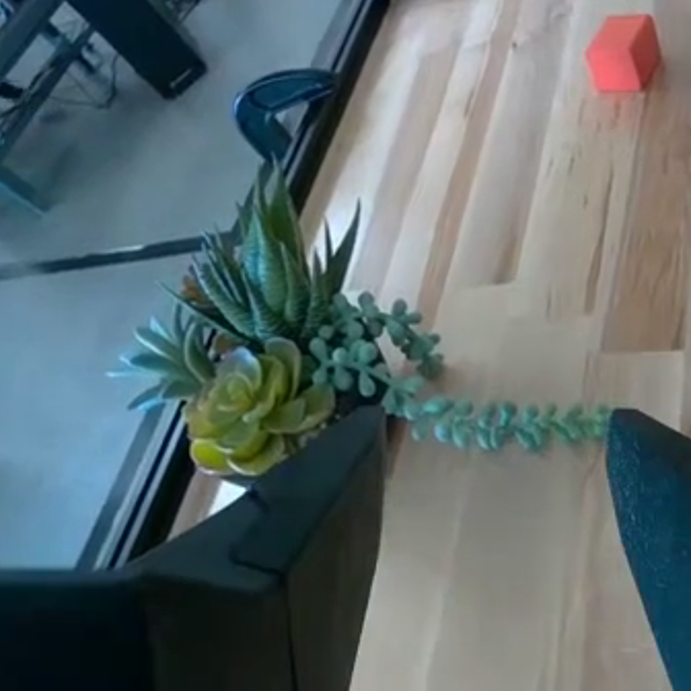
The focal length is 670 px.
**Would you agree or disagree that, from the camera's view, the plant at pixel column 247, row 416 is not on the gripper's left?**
Disagree

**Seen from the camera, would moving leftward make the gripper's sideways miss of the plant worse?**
No

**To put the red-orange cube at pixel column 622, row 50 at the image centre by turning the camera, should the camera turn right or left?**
Right

